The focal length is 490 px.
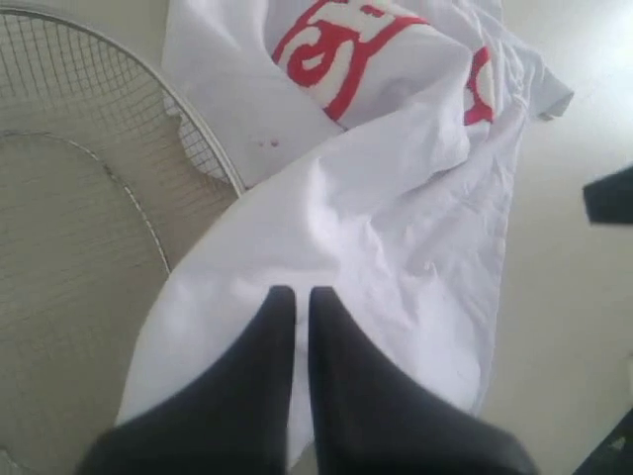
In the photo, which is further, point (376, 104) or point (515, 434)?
point (515, 434)

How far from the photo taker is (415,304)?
394 mm

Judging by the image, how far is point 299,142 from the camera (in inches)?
12.71

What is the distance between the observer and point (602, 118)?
1.822 ft

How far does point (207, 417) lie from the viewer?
61 millimetres

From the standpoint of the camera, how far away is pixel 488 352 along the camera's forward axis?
42.2 cm

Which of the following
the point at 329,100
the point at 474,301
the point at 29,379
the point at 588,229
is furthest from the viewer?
the point at 588,229

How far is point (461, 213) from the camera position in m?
0.435

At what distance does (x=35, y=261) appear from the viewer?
0.291 m

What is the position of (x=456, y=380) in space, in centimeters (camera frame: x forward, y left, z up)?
(40.2, -11.6, -13.5)

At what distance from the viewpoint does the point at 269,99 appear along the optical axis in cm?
31.7

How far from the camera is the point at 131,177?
0.323 m

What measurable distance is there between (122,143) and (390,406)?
301 mm

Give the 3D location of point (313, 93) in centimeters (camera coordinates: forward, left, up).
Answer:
(33.6, 0.1, 8.4)

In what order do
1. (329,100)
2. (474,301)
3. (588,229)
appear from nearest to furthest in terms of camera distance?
(329,100)
(474,301)
(588,229)

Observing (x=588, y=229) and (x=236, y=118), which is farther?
(x=588, y=229)

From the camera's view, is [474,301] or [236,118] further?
[474,301]

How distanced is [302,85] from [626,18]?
512 mm

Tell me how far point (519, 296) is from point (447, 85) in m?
0.231

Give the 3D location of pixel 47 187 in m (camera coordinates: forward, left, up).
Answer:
(0.301, 0.164, 0.017)

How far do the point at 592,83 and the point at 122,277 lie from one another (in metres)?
0.539

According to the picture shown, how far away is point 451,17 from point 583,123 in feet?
0.684

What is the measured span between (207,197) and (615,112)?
19.32 inches
